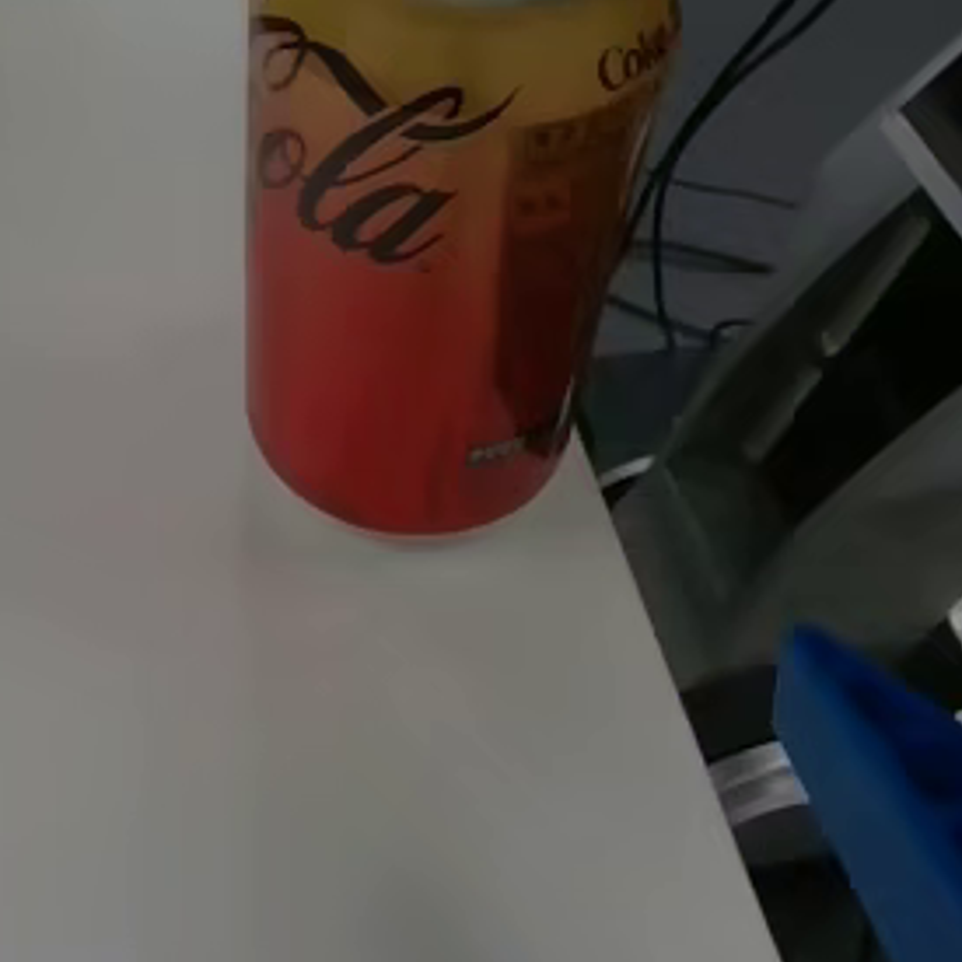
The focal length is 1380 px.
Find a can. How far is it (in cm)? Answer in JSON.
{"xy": [460, 176], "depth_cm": 19.9}
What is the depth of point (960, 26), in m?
1.691
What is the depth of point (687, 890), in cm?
22.2
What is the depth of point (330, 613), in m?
0.259
